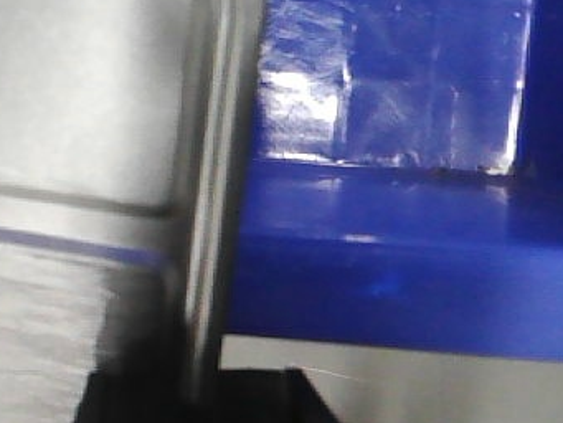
Which one is less deep in the scene, pixel [529, 7] or the box wall at pixel [402, 250]?
Answer:
The box wall at pixel [402, 250].
How far does the camera sit from pixel [126, 210]?
Answer:
About 11.4 centimetres.
Depth reading at pixel [114, 60]?
Answer:
About 11.2 centimetres.
depth from camera for pixel [274, 215]
Answer:
About 14.5 centimetres.
Is it pixel [502, 337] or pixel [18, 275] that's farther from the camera?
Answer:
Pixel [502, 337].
What's the distance to pixel [20, 248] from the camera position?
Answer:
About 10.9 centimetres.
